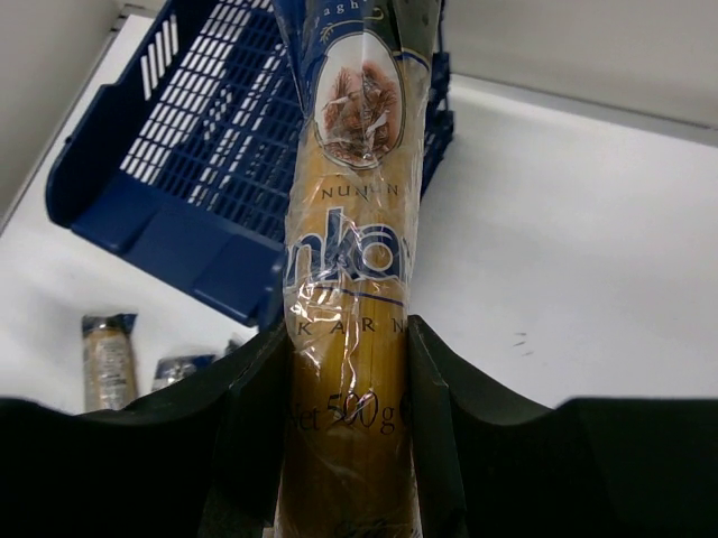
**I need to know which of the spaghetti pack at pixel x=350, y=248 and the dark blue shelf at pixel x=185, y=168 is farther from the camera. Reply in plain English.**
Between the spaghetti pack at pixel x=350, y=248 and the dark blue shelf at pixel x=185, y=168, the greater distance from the camera belongs to the dark blue shelf.

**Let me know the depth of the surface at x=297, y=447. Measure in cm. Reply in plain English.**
The camera sees the surface at x=297, y=447 at a depth of 11.6 centimeters.

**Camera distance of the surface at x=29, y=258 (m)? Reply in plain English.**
Relative to the camera, the surface at x=29, y=258 sits at a depth of 0.694 meters.

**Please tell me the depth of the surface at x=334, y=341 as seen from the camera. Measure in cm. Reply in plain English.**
The surface at x=334, y=341 lies at roughly 12.0 centimeters from the camera.

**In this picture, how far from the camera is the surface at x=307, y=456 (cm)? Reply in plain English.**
The camera is separated from the surface at x=307, y=456 by 11.4 centimeters.

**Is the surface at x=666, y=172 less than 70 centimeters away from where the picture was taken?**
Yes.

